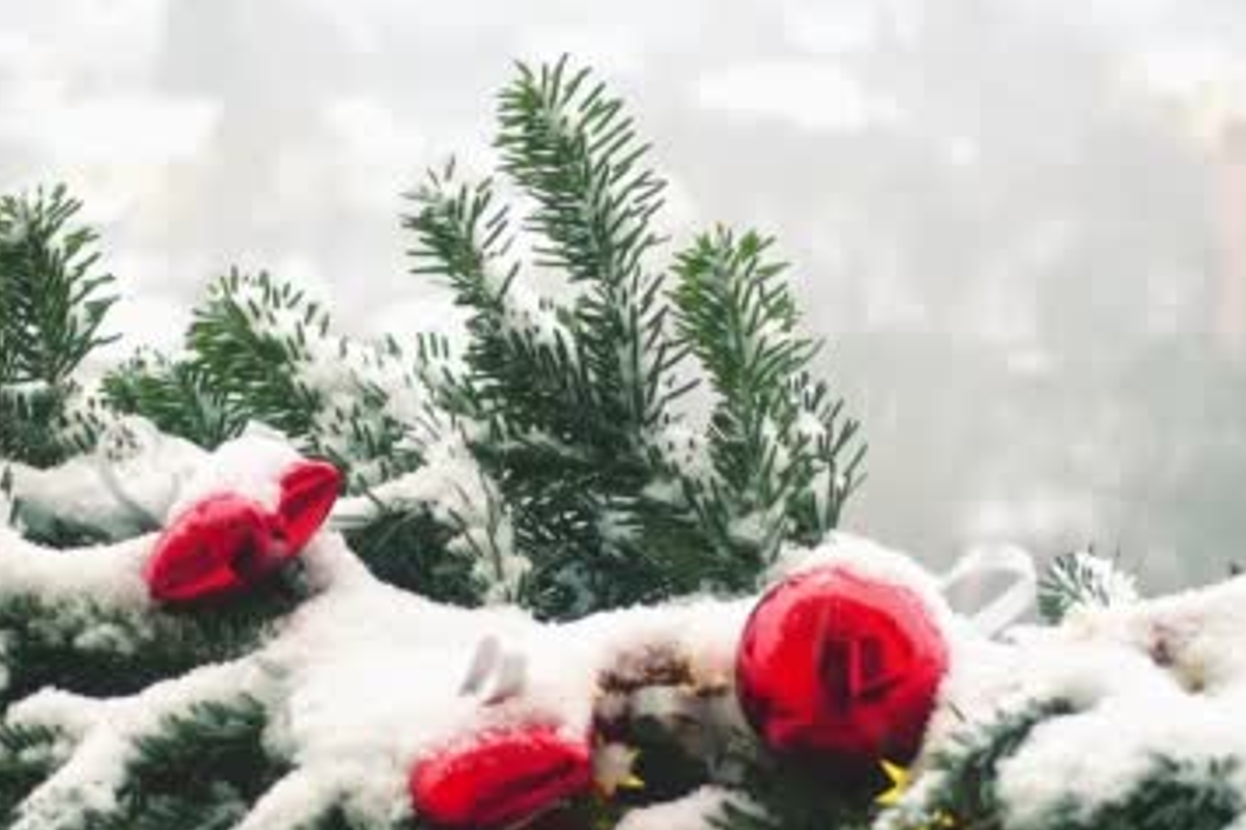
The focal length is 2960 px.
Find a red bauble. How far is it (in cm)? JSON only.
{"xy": [841, 667], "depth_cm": 85.7}
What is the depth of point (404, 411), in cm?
88.6
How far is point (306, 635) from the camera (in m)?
0.869
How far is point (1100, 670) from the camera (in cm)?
85.5
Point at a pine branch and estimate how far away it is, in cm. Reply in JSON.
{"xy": [596, 229], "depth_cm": 88.1}
